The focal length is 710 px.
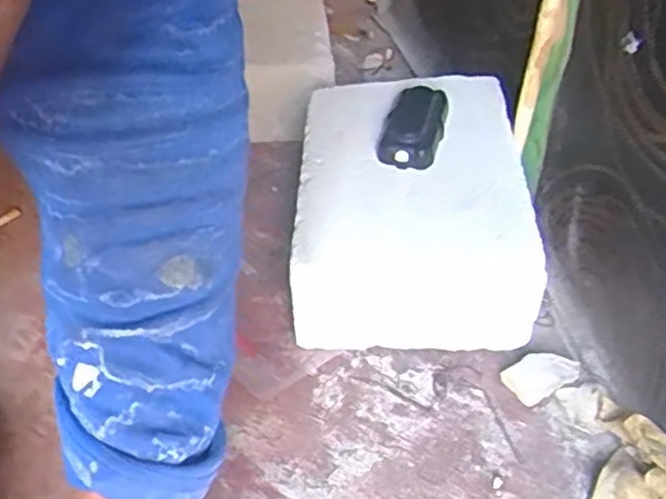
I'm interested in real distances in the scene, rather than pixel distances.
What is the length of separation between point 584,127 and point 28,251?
0.526m

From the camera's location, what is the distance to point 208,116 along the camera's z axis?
0.280m

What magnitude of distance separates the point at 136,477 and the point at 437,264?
0.340 m

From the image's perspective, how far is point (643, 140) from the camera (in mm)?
502

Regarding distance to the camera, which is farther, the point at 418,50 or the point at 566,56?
the point at 418,50

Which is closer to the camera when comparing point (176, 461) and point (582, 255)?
point (176, 461)

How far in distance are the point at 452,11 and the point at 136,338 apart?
700mm

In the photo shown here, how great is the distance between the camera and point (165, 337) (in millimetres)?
284

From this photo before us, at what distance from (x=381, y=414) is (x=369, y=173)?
20.5 centimetres

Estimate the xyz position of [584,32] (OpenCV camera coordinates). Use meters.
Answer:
(0.200, -0.172, 0.564)

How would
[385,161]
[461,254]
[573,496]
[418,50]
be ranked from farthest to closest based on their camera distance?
[418,50] > [385,161] > [461,254] > [573,496]

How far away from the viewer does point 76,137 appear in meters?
0.281

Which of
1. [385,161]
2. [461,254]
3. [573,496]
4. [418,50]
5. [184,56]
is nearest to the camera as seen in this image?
[184,56]

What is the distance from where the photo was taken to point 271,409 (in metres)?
0.551

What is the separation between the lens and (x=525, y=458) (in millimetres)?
515

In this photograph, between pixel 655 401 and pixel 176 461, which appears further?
pixel 655 401

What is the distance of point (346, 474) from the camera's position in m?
0.511

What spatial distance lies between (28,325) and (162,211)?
396 millimetres

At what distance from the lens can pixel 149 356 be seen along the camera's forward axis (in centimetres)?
28.3

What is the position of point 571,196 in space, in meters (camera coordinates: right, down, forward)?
(0.207, -0.046, 0.615)

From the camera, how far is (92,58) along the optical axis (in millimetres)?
277

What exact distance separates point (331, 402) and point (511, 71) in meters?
0.372

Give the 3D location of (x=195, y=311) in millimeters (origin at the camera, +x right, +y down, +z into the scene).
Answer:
(-56, 26, 291)
